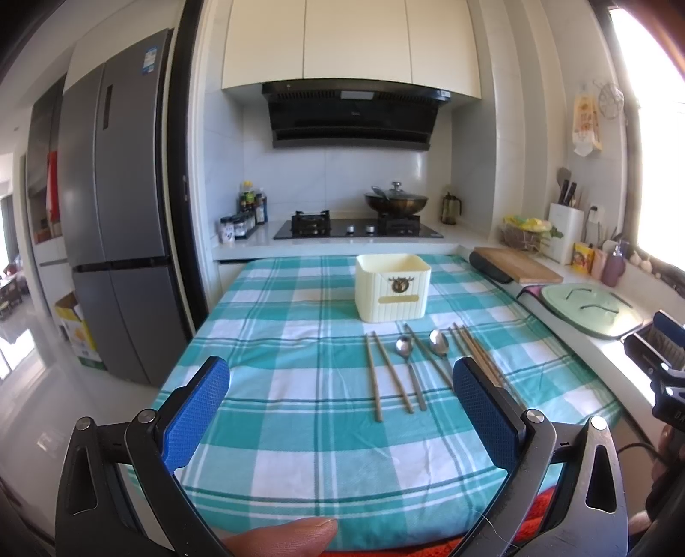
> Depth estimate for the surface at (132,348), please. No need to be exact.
109 cm
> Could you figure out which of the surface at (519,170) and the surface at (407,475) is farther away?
the surface at (519,170)
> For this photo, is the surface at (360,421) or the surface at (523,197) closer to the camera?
the surface at (360,421)
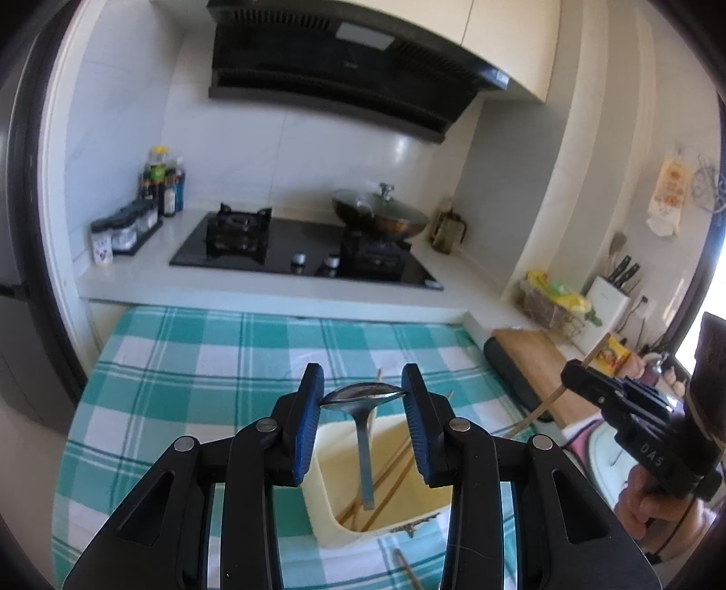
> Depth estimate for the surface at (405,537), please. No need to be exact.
27 cm
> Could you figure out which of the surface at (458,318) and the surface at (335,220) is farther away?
the surface at (335,220)
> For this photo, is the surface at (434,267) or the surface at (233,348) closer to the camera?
the surface at (233,348)
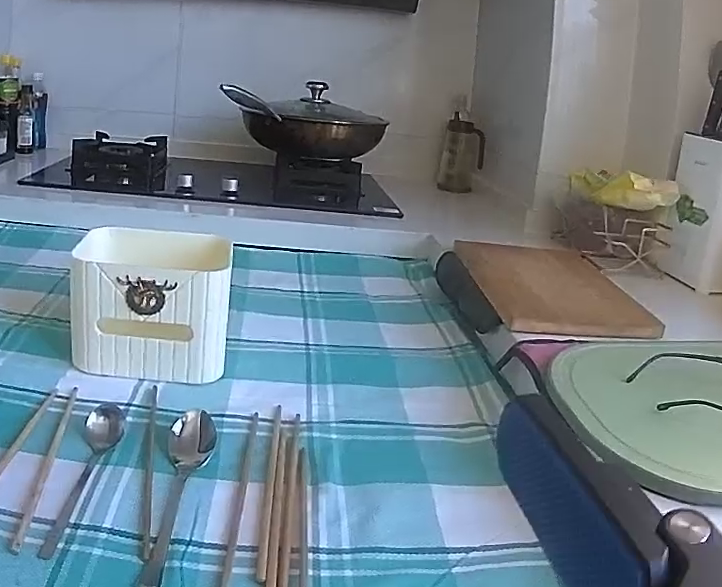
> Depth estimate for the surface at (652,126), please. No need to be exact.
105 cm
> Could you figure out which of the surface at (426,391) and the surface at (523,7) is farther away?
the surface at (523,7)
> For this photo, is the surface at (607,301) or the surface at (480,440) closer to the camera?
the surface at (480,440)
